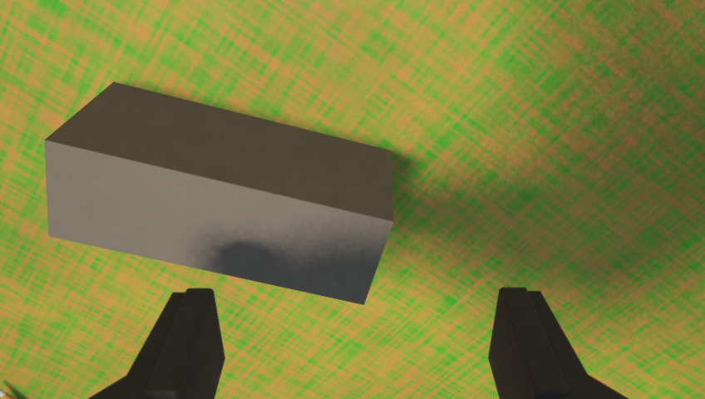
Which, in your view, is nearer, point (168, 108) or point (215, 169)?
point (215, 169)

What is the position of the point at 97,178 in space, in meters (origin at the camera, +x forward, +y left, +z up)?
(0.138, 0.063, 0.005)

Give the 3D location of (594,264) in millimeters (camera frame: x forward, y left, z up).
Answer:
(197, -86, -23)

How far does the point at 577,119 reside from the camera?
0.554 feet

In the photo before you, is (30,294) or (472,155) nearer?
(472,155)

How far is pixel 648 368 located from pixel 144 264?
20.1cm

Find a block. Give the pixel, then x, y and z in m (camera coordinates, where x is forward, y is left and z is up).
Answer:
(220, 192), at (0.139, 0.033, 0.002)

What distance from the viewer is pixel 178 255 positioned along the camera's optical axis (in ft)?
0.492

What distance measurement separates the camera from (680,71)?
0.526 ft

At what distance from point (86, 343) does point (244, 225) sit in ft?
0.419

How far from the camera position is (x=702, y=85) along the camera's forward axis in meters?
0.162

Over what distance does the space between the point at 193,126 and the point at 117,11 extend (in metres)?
0.039

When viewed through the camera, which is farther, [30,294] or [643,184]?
[30,294]

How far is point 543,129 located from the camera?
0.171 meters

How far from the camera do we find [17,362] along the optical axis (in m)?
0.235

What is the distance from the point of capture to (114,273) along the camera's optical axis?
0.680 feet

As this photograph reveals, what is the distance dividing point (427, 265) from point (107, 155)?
114 mm

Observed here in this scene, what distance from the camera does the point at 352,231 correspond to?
14.4 centimetres
